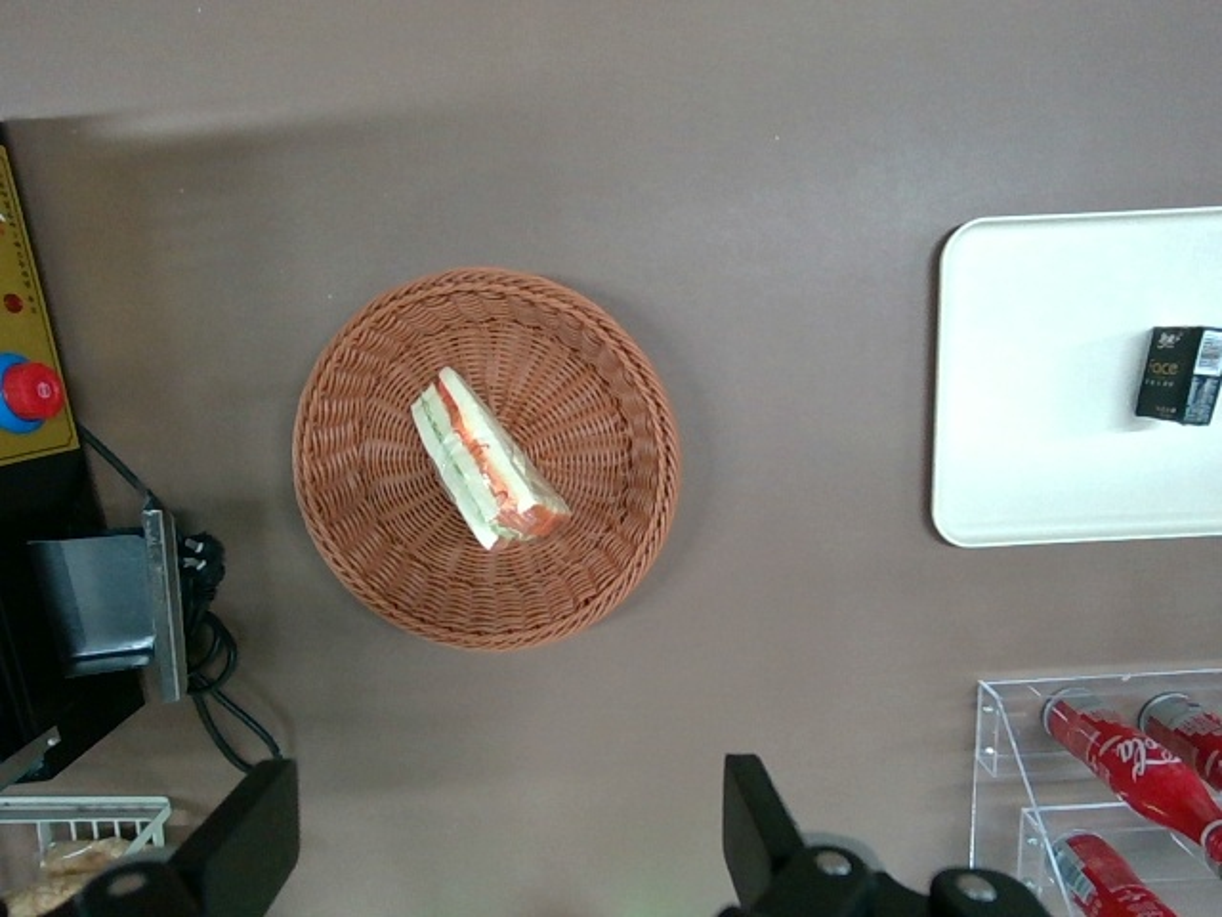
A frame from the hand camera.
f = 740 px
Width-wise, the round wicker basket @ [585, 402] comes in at 288 mm.
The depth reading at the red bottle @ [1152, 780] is 538 mm.
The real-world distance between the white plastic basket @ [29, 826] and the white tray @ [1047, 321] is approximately 994 mm.
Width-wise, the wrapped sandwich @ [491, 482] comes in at 59 mm.
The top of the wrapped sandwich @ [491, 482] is 122 mm above the tabletop.
